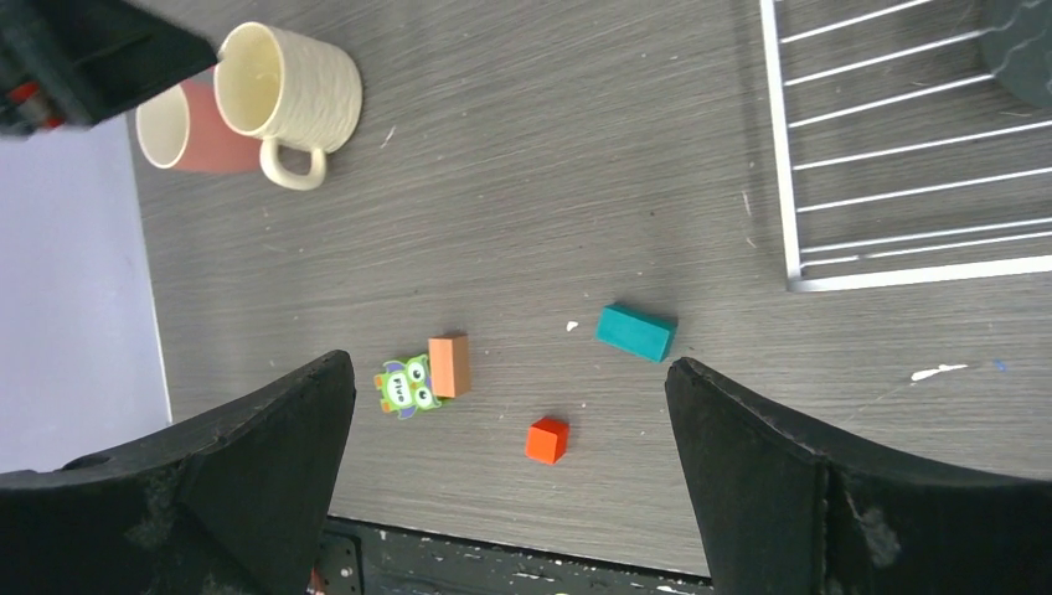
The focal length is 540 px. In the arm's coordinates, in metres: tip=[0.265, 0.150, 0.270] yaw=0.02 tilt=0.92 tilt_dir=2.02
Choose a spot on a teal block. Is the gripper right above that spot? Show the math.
Teal block: at (640, 334)
Spot straight below the gripper: (692, 309)
Error right in the picture ≈ -0.030 m
Error up in the picture ≈ -0.016 m
Picture right, in the arm's axes = (cos(yaw), sin(yaw)) = (cos(0.02), sin(0.02)) = (1.000, 0.020)
Picture up, in the arm's axes = (-sin(yaw), cos(yaw)) = (-0.020, 1.000)
Move = error right × picture right + error up × picture up = -0.030 × (1.000, 0.020) + (-0.016) × (-0.020, 1.000) = (-0.030, -0.017) m
New position = tip + move = (0.265, 0.150) + (-0.030, -0.017) = (0.235, 0.133) m
Length of the move = √((-0.030)² + (-0.017)²) = 0.034 m
Lined up (within 0.02 m)? 0.034 ≥ 0.02, so no
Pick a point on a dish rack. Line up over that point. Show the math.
Dish rack: at (911, 155)
Spot straight below the gripper: (692, 309)
Error right in the picture ≈ 0.123 m
Error up in the picture ≈ 0.094 m
Picture right, in the arm's axes = (cos(yaw), sin(yaw)) = (cos(0.02), sin(0.02)) = (1.000, 0.020)
Picture up, in the arm's axes = (-sin(yaw), cos(yaw)) = (-0.020, 1.000)
Move = error right × picture right + error up × picture up = 0.123 × (1.000, 0.020) + 0.094 × (-0.020, 1.000) = (0.121, 0.096) m
New position = tip + move = (0.265, 0.150) + (0.121, 0.096) = (0.386, 0.246) m
Length of the move = √(0.121² + 0.096²) = 0.154 m
Already lined up (within 0.02 m)? 0.154 ≥ 0.02, so no
